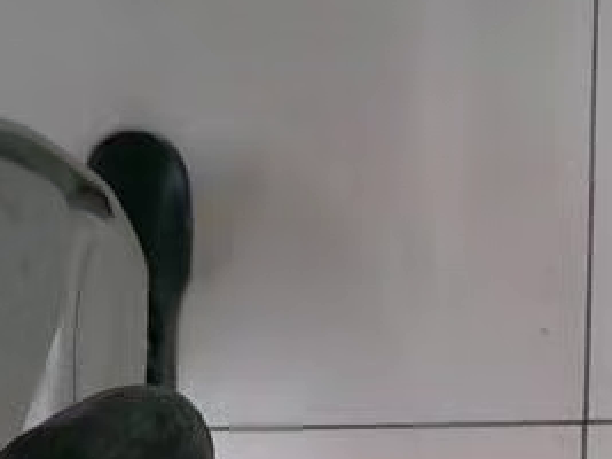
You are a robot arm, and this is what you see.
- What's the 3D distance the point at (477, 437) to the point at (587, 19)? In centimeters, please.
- 29.2 cm
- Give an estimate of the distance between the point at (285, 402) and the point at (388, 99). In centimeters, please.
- 21.3 cm
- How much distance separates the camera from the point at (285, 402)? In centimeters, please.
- 62.2 cm
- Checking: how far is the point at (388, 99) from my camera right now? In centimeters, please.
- 61.9 cm
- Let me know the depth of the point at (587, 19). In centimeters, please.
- 61.9 cm
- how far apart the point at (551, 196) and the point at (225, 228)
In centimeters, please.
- 21.9 cm
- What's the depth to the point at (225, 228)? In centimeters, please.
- 62.1 cm
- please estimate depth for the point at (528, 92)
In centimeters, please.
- 62.0 cm
